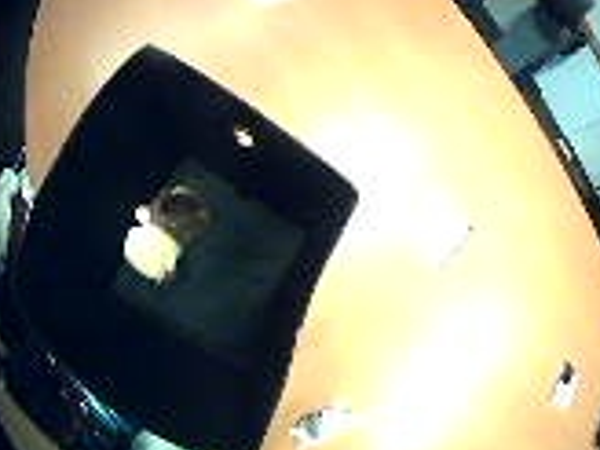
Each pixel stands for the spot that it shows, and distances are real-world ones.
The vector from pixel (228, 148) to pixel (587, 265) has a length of 128.7 cm.
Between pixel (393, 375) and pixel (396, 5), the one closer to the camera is pixel (393, 375).
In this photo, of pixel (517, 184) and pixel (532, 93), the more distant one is pixel (532, 93).
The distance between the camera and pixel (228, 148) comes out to 38.4 cm.
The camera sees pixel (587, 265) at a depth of 67.9 cm.
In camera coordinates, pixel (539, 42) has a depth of 68.2 cm.
